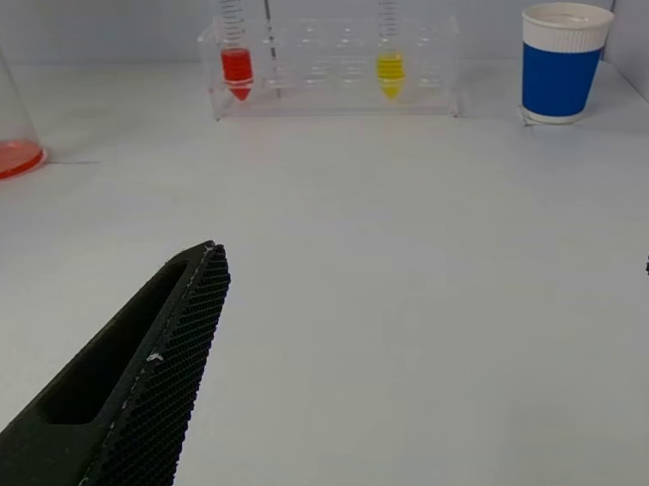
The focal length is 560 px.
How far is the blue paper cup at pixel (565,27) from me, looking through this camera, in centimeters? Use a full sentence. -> The distance from the camera to the blue paper cup at pixel (565,27) is 45 centimeters.
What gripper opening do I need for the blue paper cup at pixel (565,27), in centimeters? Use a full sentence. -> In reality, the blue paper cup at pixel (565,27) is 6 centimeters wide.
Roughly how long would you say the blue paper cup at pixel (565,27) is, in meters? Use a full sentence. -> A ruler laid along the blue paper cup at pixel (565,27) would read about 0.11 meters.
